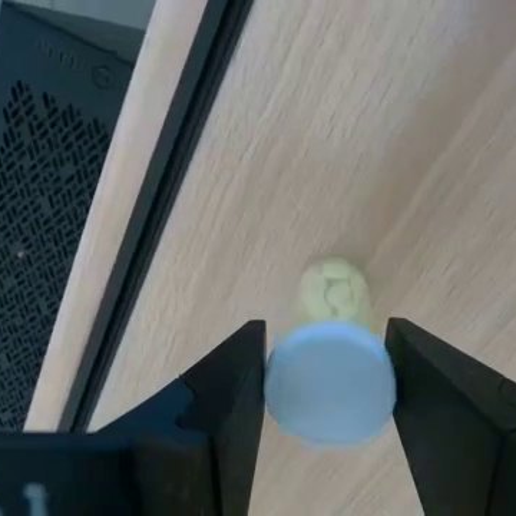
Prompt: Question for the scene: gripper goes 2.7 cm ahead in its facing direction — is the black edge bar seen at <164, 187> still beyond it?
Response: yes

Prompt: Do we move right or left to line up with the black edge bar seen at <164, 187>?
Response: left

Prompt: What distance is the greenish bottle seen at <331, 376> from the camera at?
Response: 9.1 cm

